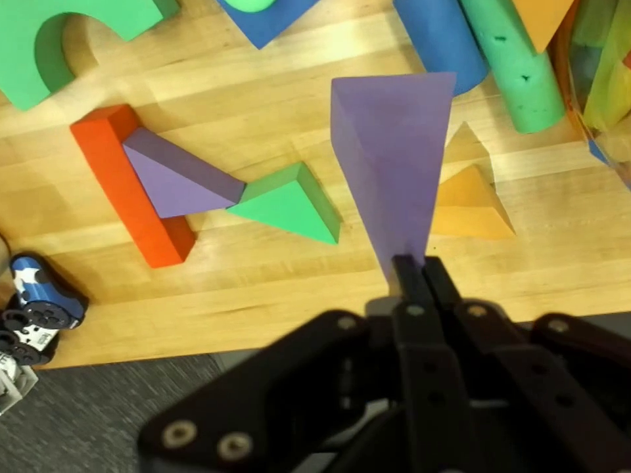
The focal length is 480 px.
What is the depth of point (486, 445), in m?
0.083
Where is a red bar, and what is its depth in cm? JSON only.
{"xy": [129, 184], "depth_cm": 40.9}
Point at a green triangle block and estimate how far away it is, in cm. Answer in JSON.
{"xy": [286, 205], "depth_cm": 40.7}
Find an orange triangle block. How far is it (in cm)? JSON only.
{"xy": [474, 203], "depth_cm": 36.6}
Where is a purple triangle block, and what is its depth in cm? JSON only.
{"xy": [181, 177], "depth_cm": 40.0}
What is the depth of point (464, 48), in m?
0.326
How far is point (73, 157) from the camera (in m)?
0.443
